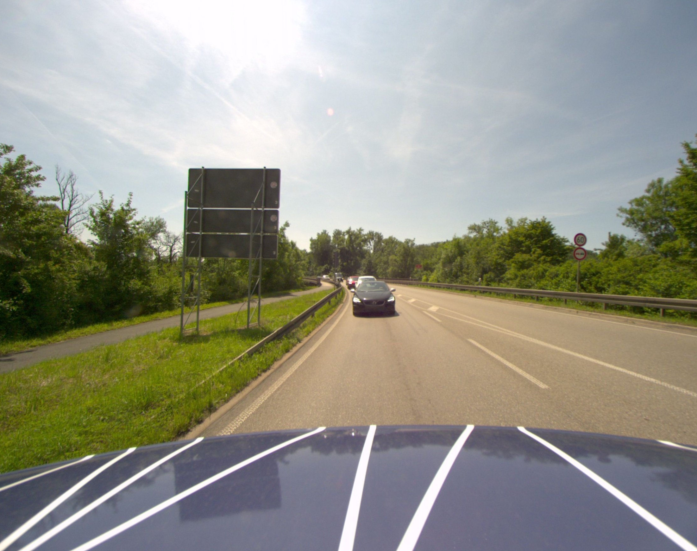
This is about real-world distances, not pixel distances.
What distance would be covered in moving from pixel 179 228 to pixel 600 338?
38.5ft

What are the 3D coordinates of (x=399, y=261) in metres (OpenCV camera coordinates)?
(12.49, -3.17, 67.19)

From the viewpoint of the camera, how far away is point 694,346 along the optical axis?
570cm

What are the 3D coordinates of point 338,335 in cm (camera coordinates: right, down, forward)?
(-24, 177, 846)

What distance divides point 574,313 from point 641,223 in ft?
105

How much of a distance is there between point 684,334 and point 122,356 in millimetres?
13590

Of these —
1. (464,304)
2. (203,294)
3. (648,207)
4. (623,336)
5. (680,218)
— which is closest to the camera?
(623,336)

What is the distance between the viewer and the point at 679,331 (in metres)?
6.63

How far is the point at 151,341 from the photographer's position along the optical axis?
9.50 meters

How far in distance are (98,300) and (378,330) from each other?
11.7m

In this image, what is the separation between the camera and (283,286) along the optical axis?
3069 centimetres

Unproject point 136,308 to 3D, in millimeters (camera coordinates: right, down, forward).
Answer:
(-9776, 1583, 14437)

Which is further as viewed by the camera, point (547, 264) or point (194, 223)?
point (547, 264)

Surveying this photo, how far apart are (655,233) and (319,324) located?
40744mm

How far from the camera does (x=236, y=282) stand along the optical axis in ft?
73.5

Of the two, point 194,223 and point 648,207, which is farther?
point 648,207

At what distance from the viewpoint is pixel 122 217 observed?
14.9 meters

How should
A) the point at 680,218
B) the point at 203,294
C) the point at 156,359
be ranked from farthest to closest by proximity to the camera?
the point at 203,294, the point at 680,218, the point at 156,359

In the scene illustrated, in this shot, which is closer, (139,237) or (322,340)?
(322,340)

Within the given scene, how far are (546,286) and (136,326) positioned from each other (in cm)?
2093

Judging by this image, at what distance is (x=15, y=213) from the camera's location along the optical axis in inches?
399

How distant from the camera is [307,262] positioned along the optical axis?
35.2 metres

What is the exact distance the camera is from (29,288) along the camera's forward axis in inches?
423
